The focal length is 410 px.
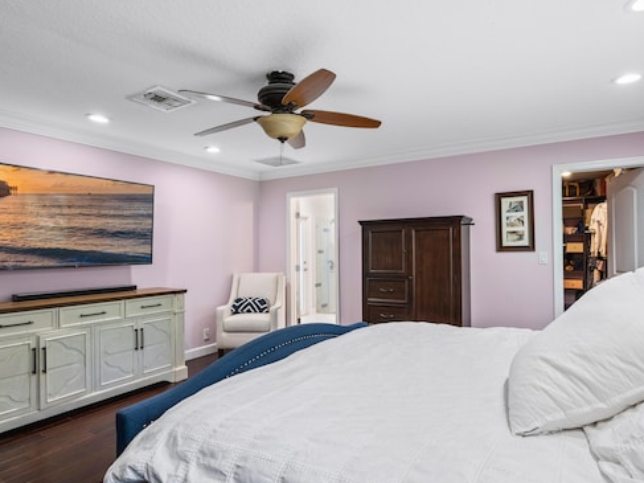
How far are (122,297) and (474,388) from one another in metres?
3.18

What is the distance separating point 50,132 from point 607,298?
419cm

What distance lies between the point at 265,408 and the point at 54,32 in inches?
83.7

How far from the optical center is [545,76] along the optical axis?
8.60 ft

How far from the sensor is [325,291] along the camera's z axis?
25.6 ft

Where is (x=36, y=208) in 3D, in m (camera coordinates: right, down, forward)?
(-2.31, -0.27, 3.45)

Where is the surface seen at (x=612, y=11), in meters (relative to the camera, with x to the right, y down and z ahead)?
(1.36, -1.08, 1.90)

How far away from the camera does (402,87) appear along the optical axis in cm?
283

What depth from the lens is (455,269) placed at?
3.91 metres

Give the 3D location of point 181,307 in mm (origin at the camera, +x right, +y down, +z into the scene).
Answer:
(-1382, 658, 4150)

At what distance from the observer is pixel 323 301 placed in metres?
7.71

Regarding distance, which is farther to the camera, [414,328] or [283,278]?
[283,278]

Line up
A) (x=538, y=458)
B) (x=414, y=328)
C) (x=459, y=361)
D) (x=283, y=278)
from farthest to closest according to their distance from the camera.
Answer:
1. (x=283, y=278)
2. (x=414, y=328)
3. (x=459, y=361)
4. (x=538, y=458)

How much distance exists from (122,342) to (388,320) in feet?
8.16

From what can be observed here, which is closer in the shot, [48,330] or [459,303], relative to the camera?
[48,330]

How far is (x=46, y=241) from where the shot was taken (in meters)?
3.52

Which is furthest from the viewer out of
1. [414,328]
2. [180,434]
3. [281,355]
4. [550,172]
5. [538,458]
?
[550,172]

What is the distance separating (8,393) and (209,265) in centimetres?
245

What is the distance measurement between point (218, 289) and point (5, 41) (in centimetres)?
343

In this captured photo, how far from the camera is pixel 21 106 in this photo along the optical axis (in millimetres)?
3216

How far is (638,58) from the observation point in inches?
93.4

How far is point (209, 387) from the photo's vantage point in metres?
1.56

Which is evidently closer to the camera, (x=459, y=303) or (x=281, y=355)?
(x=281, y=355)
